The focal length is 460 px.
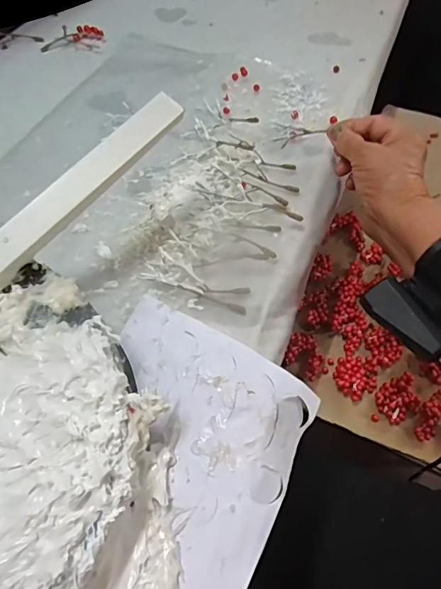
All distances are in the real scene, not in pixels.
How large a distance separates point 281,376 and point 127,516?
12.7 cm

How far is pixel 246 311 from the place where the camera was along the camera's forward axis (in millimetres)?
340

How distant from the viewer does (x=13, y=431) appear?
9.55 inches

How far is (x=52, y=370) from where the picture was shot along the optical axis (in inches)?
10.12

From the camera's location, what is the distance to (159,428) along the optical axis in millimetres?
284

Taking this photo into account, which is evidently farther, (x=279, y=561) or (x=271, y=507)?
(x=279, y=561)

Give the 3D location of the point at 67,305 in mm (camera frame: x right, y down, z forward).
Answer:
(-97, 7, 288)

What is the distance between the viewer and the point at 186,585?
0.781 ft

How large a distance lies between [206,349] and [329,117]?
0.315 m

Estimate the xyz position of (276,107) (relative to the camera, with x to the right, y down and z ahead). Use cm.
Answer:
(6.2, -20.7, 50.5)

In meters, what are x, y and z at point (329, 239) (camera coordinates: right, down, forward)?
(0.156, -0.079, 0.654)

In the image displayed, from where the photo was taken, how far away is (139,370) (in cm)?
30.8

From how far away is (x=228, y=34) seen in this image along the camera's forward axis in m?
0.600

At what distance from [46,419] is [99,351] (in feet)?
0.151

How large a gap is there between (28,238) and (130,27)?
1.494 feet

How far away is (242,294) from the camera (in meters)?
0.349

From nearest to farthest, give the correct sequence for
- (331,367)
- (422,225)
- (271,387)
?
(271,387), (422,225), (331,367)

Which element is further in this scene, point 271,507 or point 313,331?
point 313,331

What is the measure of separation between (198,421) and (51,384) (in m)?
0.091

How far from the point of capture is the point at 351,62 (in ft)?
1.827

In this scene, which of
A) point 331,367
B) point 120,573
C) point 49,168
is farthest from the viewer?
point 331,367

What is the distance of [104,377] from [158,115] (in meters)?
0.191

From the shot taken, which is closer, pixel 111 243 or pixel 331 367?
pixel 111 243
